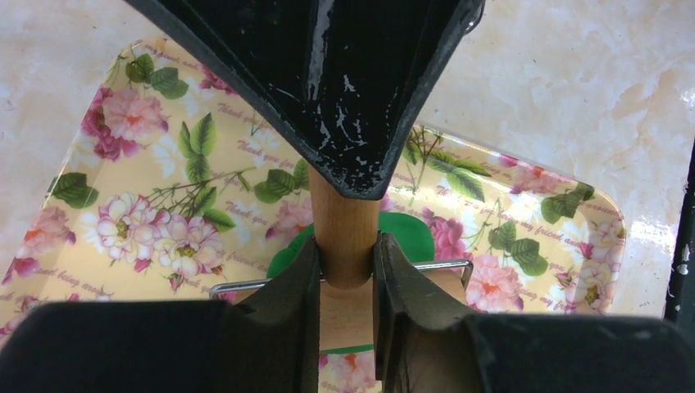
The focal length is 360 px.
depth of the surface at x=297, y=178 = 20.0 cm
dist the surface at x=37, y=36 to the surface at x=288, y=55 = 24.1 cm
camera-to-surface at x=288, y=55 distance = 6.8 cm
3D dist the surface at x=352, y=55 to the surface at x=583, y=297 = 19.8 cm
